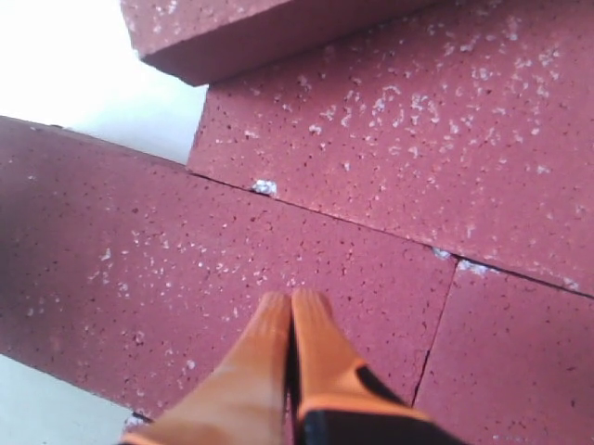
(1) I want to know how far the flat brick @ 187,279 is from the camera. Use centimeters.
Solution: 21.5
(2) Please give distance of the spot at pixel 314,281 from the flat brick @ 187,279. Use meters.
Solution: 0.060
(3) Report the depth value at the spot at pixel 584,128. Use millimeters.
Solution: 179
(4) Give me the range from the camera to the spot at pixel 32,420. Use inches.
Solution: 11.5
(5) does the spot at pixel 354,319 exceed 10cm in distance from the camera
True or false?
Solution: true
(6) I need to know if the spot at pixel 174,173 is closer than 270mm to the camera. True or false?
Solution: true
